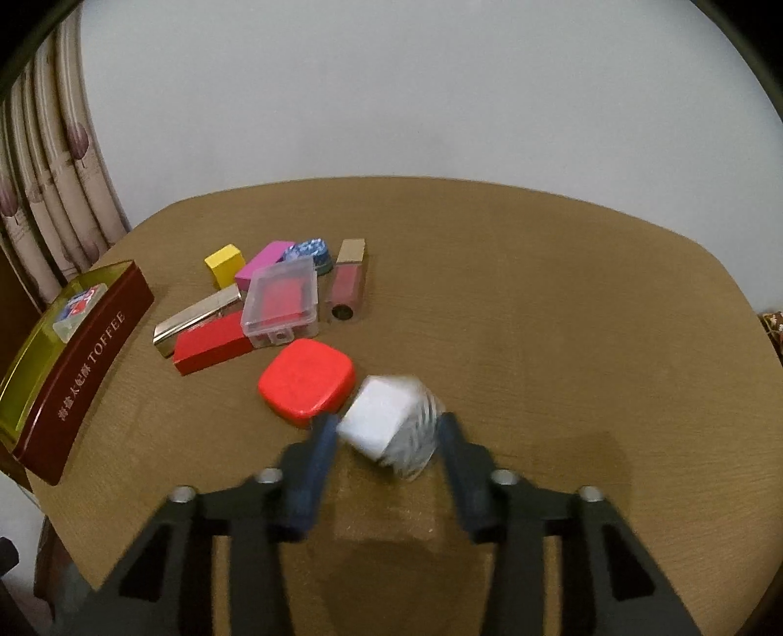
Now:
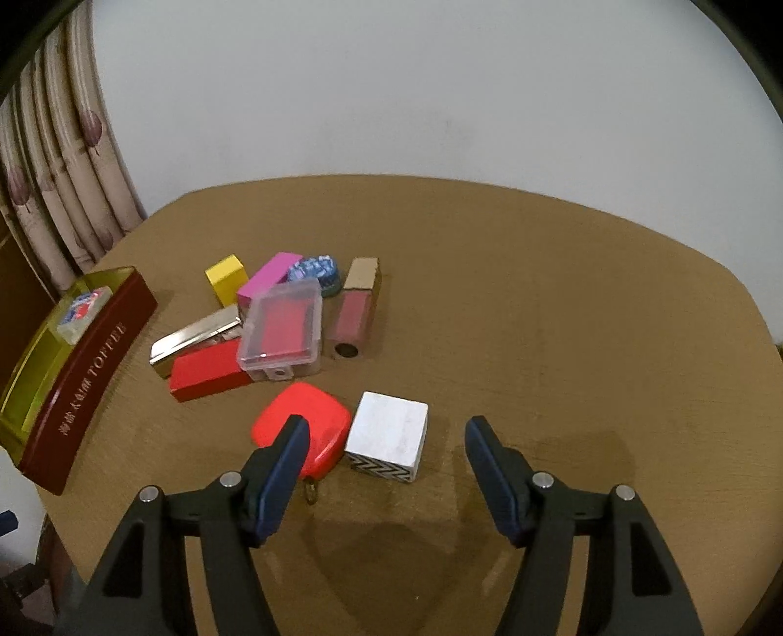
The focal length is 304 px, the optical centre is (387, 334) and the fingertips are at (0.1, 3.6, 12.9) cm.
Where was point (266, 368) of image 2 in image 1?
[268, 332]
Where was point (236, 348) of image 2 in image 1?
[239, 318]
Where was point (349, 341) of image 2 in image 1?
[345, 302]
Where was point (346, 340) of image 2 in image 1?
[342, 302]
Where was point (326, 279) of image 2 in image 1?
[319, 257]
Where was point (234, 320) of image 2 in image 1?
[235, 296]
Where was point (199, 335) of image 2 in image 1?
[202, 313]
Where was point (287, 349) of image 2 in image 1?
[288, 312]
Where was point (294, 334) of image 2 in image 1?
[293, 302]
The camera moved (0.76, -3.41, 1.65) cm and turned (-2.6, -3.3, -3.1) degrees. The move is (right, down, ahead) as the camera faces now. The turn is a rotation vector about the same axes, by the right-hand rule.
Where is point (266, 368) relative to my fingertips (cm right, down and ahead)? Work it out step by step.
Same point in image 1: (268, 332)
Lens distortion: too large to triangulate
Estimated depth ≈ 17.0 cm
Right of the camera ≈ -7.2 cm
Down from the camera ≈ 2.0 cm
From the fingertips = (right, down, depth) - fingertips = (-7.2, 2.0, 17.0) - (0.1, 3.6, 12.9) = (-7.3, -1.6, 4.1) cm
Between the fingers? no
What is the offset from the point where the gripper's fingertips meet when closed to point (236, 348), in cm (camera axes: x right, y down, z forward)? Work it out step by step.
Same point in image 1: (239, 318)
Lens distortion: small
Without the rotation = (239, 318) rotated by (2.6, 3.3, 3.1) degrees = (261, 297)
Disparity in y = 297 - 348 = -51 px
Pixels from centre = 297 - 334 = -37 px
Depth = (focal length * move down - pixels from centre * move ahead) / disparity = (304 * (-3.41) - (-37) * 1.65) / (-51) = (-1036.64 - (-61.05)) / (-51) = -975.59 / (-51) = 19.1 cm
Right of the camera ≈ -10.4 cm
Down from the camera ≈ 0.9 cm
From the fingertips = (right, down, depth) - fingertips = (-10.4, 0.9, 19.1) - (0.1, 3.6, 12.9) = (-10.5, -2.7, 6.2) cm
Between the fingers? no
